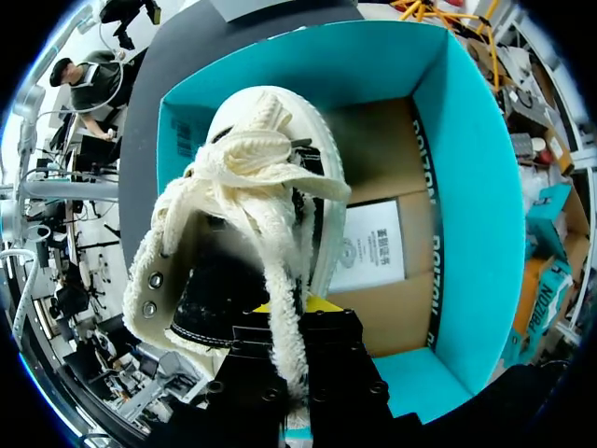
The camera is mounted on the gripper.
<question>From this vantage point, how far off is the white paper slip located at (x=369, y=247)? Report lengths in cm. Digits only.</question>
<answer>24.7</answer>
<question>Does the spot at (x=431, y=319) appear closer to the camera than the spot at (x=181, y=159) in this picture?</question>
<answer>No.</answer>
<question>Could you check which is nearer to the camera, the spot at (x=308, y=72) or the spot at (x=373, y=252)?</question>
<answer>spot at (x=308, y=72)</answer>
